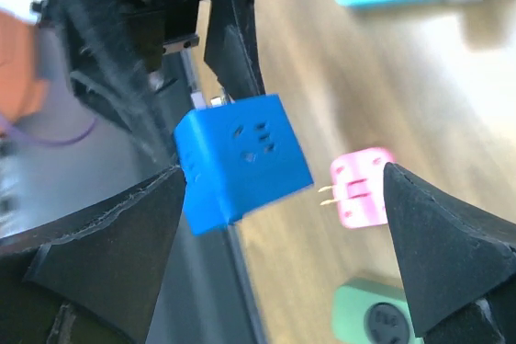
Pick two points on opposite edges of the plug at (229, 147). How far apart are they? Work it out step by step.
True size: about 5.6 cm
Edge pixels: (213, 107), (254, 209)
Size in pixels = sqrt((254 - 213)^2 + (209 - 107)^2) = 110 px
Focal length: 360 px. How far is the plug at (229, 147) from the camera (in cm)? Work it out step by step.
Depth = focal length * true size / size in pixels = 360 * 5.6 / 110 = 18.3 cm
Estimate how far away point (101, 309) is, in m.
0.086
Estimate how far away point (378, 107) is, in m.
0.339
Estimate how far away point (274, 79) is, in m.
0.405
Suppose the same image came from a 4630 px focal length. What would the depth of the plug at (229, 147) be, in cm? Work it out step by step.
Depth = focal length * true size / size in pixels = 4630 * 5.6 / 110 = 235.7 cm
